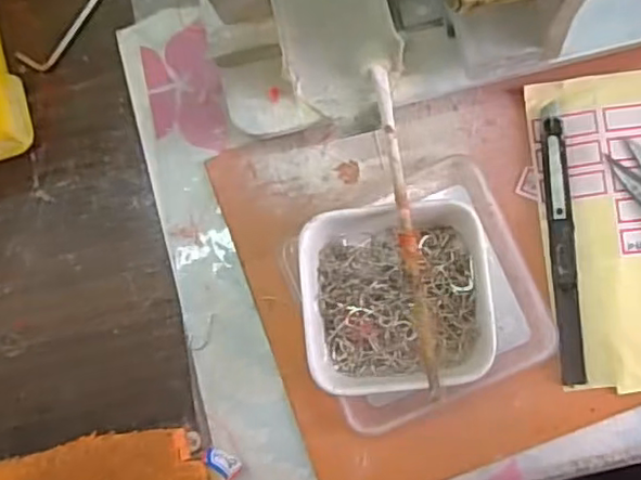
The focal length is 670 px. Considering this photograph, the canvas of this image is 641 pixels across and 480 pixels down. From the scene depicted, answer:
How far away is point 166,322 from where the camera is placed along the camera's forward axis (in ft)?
1.13

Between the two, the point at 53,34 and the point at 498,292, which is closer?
the point at 498,292

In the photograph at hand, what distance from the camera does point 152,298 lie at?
34.9 cm

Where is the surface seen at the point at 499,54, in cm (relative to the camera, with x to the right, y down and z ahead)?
(7.9, -8.1, 29.6)

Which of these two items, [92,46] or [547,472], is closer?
[547,472]

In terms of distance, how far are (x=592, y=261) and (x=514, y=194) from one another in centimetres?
5.0

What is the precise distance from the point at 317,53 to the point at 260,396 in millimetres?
167

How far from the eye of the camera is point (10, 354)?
0.36 metres

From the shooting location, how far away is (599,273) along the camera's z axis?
12.01 inches

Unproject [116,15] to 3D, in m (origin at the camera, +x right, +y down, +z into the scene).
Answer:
(-0.104, -0.116, 0.381)

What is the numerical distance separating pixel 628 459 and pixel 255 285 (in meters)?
0.20

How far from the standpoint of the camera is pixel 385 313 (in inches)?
11.85

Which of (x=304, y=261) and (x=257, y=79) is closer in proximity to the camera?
(x=304, y=261)

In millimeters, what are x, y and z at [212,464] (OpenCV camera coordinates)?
(-51, 108, 322)

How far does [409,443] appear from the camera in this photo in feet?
1.01

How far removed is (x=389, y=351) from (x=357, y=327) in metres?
0.02

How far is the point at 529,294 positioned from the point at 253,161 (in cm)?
15.2

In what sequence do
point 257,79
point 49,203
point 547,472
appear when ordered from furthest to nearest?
1. point 49,203
2. point 257,79
3. point 547,472

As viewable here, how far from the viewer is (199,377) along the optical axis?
13.25 inches

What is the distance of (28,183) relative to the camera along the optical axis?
1.226ft

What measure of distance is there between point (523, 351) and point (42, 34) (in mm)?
298

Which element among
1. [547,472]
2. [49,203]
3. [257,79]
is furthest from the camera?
[49,203]

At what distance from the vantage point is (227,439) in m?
0.33
